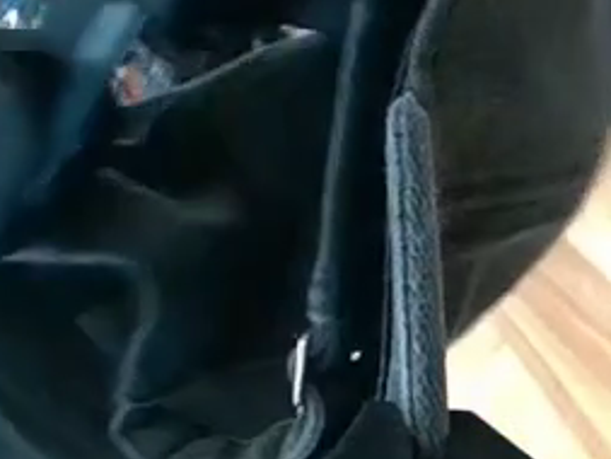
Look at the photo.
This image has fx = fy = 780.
is point 6,411 closer than 8 centimetres to the camera
Yes or no? No.
is point 172,259 closer than 30 centimetres to the camera
Yes or no? Yes.
is point 498,344 closer than 80 centimetres to the camera
Yes or no? Yes.
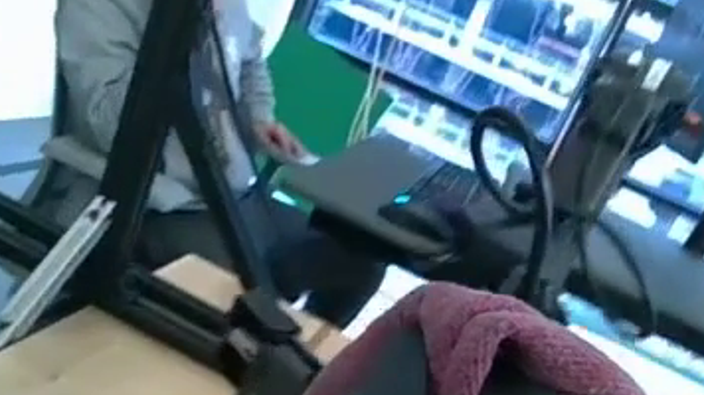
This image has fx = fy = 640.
is point 145,309 closer than 37 centimetres to the camera
Yes or no? No.
is point 143,74 closer than 41 centimetres to the camera
Yes or no? No.
is point 349,109 closer than 600 centimetres to the camera
Yes or no? Yes.
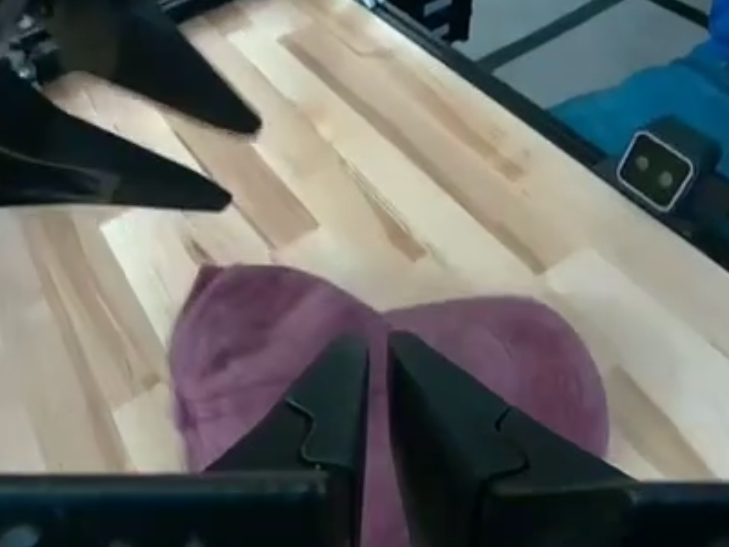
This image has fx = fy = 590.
is point 586,26 closer than 500 centimetres to the camera
Yes or no? Yes.
is point 49,464 closer than 20 centimetres to the camera
Yes or no? No.
is point 468,427 closer than 20 centimetres to the camera
Yes or no? Yes.
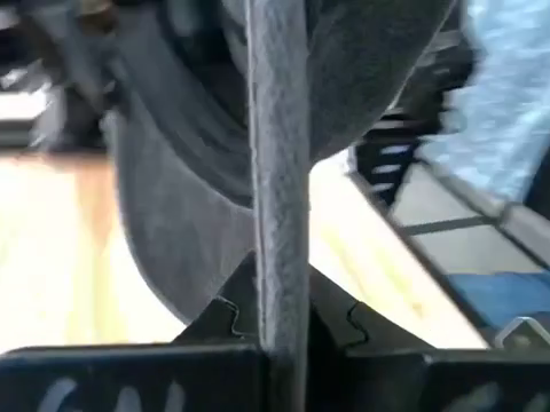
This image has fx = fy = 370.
is point 316,223 closer than 30 centimetres to the camera
Yes or no? No.
is point 484,180 closer than 600 centimetres to the camera
Yes or no? Yes.
is point 250,274 closer than 4 centimetres to the camera
Yes or no? No.
